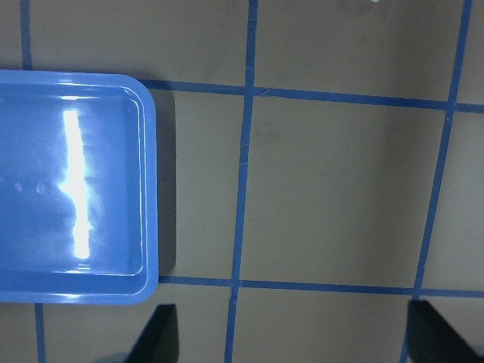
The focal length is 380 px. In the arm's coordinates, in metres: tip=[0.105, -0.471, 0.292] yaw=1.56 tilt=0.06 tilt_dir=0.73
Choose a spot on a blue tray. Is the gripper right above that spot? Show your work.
Blue tray: pixel (78, 182)
Where the gripper would land: (262, 184)
Offset right in the picture ≈ -0.216 m
Offset up in the picture ≈ 0.009 m
Picture right, in the arm's axes = (cos(yaw), sin(yaw)) = (cos(1.56), sin(1.56)) = (0.011, 1.000)
Picture up, in the arm's axes = (-sin(yaw), cos(yaw)) = (-1.000, 0.011)
Move = offset right * picture right + offset up * picture up = -0.216 * (0.011, 1.000) + 0.009 * (-1.000, 0.011) = (-0.011, -0.216) m
New position = tip + move = (0.105, -0.471) + (-0.011, -0.216) = (0.094, -0.687) m
Distance to move = sqrt((-0.011)^2 + (-0.216)^2) = 0.216 m
Lined up (within 0.02 m)? 0.216 >= 0.02, so no
